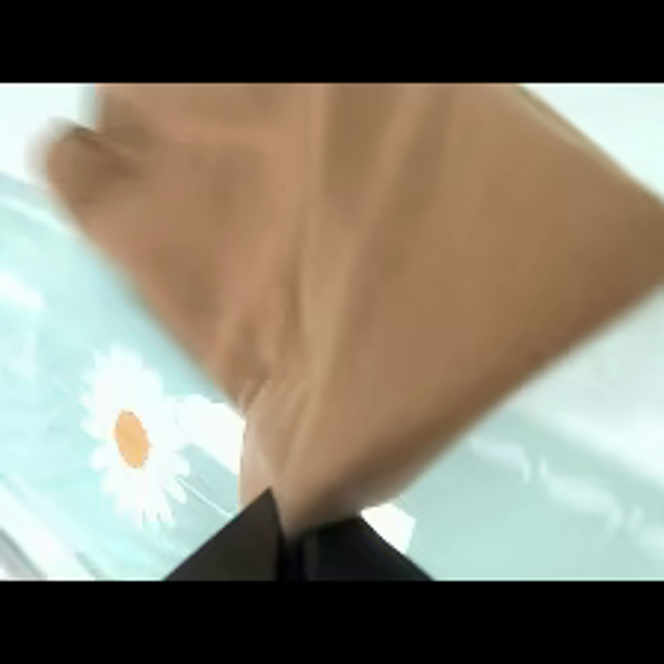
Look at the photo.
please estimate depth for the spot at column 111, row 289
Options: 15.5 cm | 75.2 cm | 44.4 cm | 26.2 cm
44.4 cm
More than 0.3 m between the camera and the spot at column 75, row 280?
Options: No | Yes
Yes
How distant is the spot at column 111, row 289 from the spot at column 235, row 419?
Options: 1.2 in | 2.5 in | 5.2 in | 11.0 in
5.2 in
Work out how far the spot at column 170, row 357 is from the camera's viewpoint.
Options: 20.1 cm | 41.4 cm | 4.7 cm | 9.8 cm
41.4 cm
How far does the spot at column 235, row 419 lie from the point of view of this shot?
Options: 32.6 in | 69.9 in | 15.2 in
15.2 in
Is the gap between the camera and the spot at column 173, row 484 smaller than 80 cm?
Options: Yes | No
Yes
